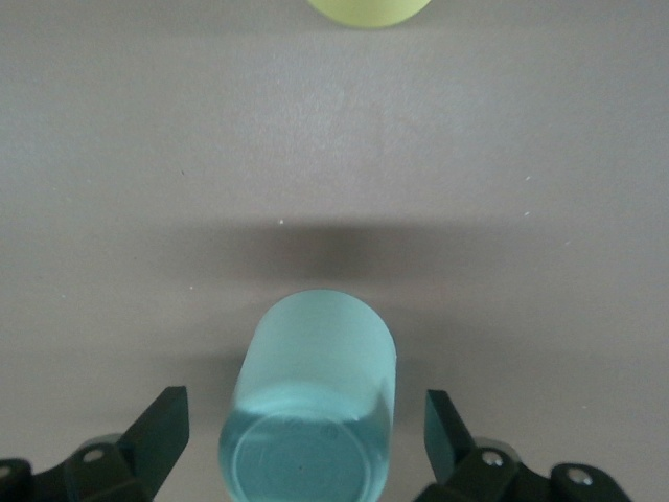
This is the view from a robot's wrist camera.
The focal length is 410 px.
[INFO] TCP to the yellow cup along tool axis: 2.6 cm
[INFO] offset from gripper axis to the yellow cup: 3.1 cm right; 15.9 cm up
